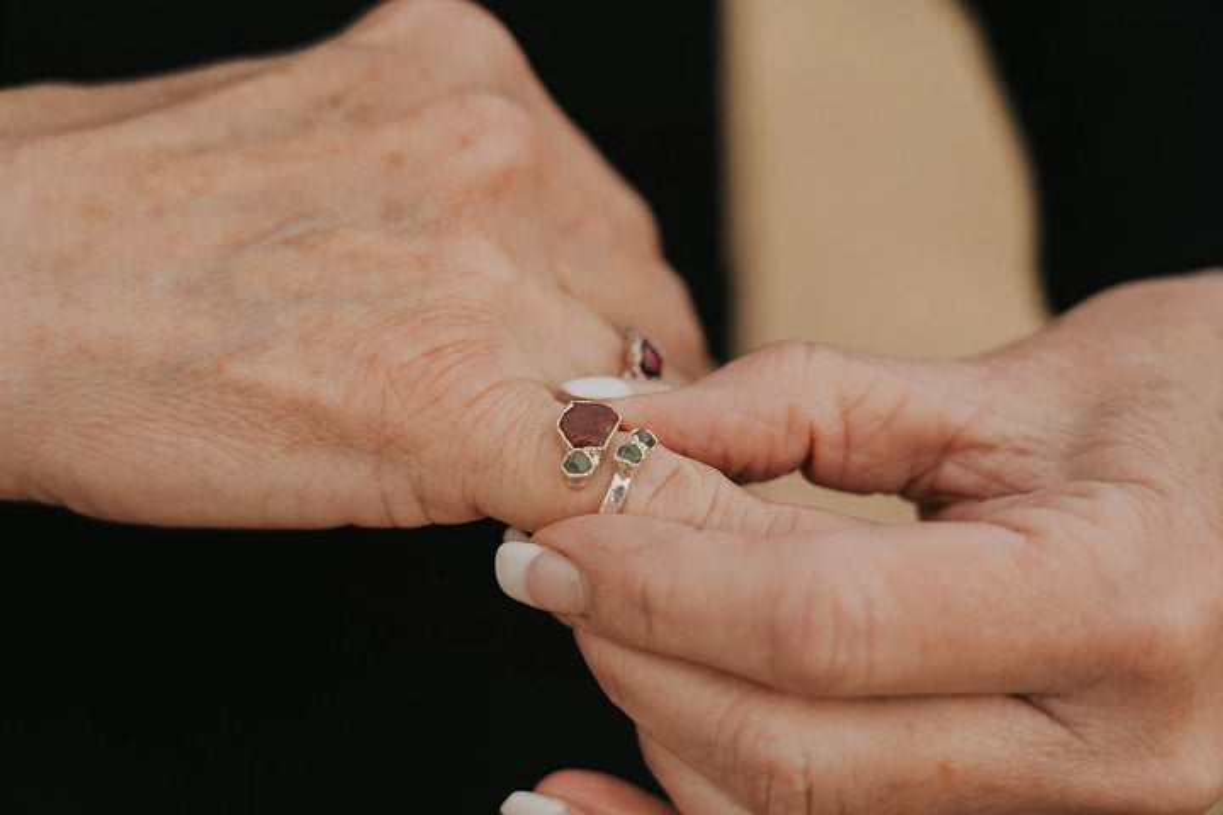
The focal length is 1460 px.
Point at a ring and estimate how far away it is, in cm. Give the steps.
Location: (585, 438)
Edge pixels: (573, 486), (595, 403)
Span in pixels = sqrt((595 - 573)^2 + (486 - 403)^2) = 86 px
Actual span: about 1.1 cm
Distance from the camera = focal length * actual span / span in pixels = 1460 * 1.1 / 86 = 18.7 cm
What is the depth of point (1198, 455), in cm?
19.3
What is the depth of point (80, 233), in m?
0.204
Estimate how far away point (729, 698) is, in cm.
17.7
